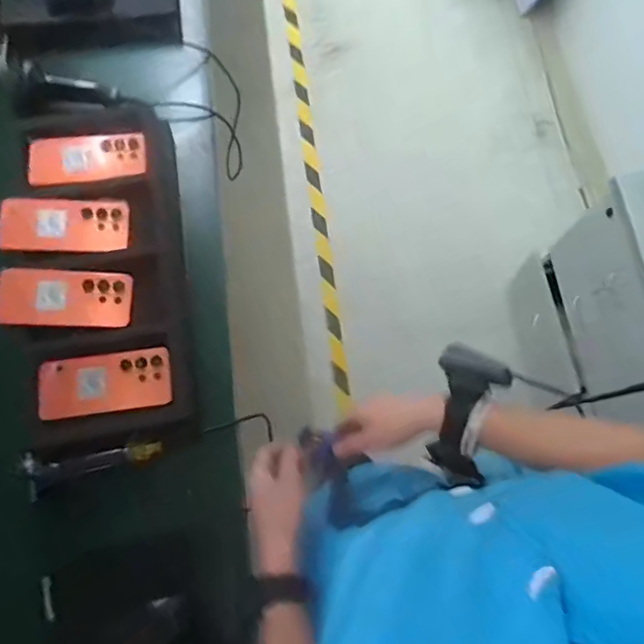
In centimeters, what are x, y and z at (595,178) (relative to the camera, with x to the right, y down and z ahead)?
(84.4, -44.5, 158.4)

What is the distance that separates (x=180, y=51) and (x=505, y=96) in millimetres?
1281

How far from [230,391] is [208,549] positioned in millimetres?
207

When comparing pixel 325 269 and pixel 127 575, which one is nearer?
pixel 127 575

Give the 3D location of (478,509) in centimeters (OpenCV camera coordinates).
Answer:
(11.5, 13.9, 38.0)

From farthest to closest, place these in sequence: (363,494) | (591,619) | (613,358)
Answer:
(613,358), (363,494), (591,619)

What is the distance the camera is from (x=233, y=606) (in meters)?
0.66

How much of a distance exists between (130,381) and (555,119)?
1.59 meters

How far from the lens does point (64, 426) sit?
25.41 inches

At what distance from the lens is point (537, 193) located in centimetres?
173.3

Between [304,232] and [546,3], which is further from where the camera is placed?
[546,3]

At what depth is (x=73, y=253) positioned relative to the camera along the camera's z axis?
0.70 m

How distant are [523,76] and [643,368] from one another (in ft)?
3.88

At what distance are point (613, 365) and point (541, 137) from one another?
0.96 meters

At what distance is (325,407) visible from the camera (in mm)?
1493

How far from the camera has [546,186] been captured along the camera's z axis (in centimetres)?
170.6

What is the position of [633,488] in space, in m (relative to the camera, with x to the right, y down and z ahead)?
(0.200, 0.107, 0.332)

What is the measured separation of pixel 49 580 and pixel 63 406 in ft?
0.71

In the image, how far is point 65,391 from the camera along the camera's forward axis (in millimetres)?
646

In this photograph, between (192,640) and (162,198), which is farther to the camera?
(162,198)

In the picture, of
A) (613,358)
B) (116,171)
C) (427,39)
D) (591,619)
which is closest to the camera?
(591,619)

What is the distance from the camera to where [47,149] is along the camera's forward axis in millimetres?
740

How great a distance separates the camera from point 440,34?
1870 millimetres
